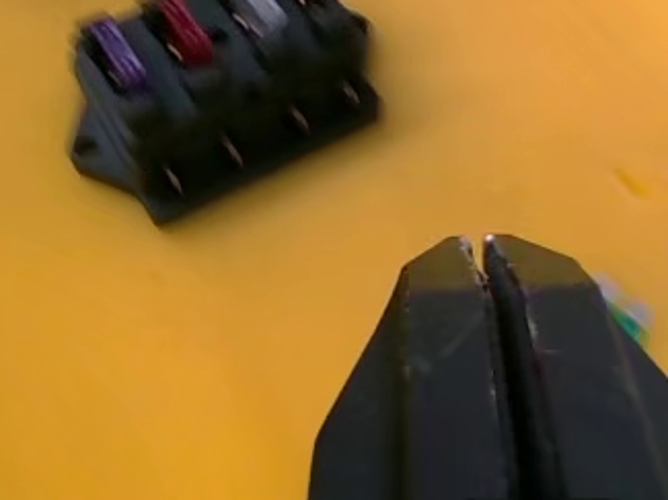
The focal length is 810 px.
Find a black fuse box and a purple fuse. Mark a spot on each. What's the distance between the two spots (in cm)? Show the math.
Black fuse box: pixel (210, 87), depth ~ 17.9 cm
Purple fuse: pixel (128, 73), depth ~ 17.6 cm
Difference across the image ~ 1.7 cm
Depth difference = 17.9 - 17.6 = 0.3 cm
Straight-line distance = sqrt(difference across the image**2 + depth difference**2) = sqrt(1.7**2 + 0.3**2) = 1.7 cm
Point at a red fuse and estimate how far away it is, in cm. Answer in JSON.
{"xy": [188, 38], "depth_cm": 18.1}
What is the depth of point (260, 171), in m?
0.199
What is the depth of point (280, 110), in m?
0.195
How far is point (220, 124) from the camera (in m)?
0.187
